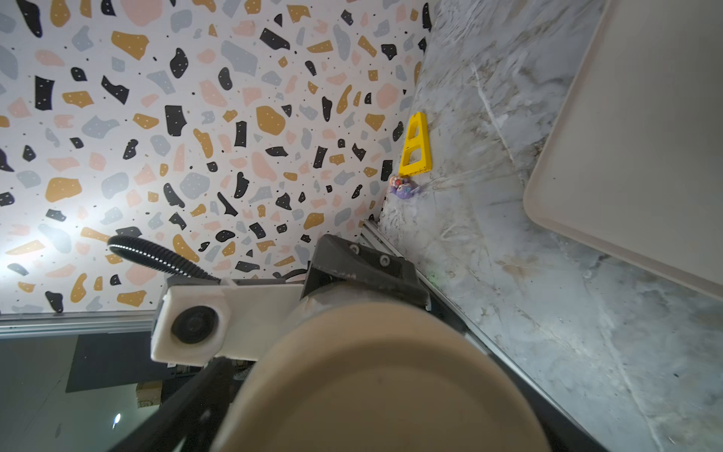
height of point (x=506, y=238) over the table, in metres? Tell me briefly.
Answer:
It's 0.000 m up.
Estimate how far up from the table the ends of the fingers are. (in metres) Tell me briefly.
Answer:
The tips are 0.295 m up.
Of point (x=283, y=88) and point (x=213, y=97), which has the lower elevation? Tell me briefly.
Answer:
It's point (x=283, y=88).
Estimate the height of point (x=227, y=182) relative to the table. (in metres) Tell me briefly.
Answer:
Its height is 0.371 m.
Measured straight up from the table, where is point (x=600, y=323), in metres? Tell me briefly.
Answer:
It's 0.000 m up.
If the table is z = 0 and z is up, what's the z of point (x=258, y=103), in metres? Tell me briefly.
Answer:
It's 0.325 m up.
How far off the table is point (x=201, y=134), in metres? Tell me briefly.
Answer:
It's 0.428 m up.
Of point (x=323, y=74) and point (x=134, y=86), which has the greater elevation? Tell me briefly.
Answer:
It's point (x=134, y=86).
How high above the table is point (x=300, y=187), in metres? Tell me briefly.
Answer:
It's 0.202 m up.
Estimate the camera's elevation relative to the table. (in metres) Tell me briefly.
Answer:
The camera is at 0.341 m.
